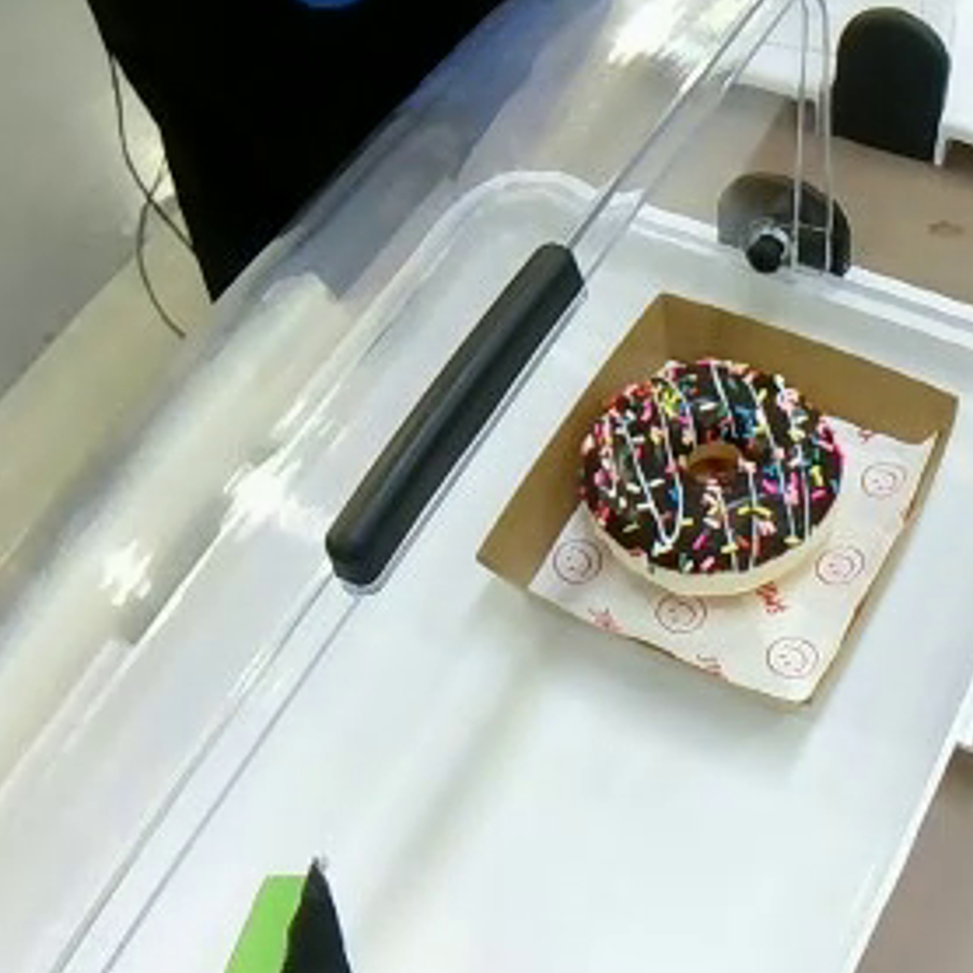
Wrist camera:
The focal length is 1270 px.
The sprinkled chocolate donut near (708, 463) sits 17.6 inches from the camera.
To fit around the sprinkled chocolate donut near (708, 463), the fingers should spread 3.5 inches.
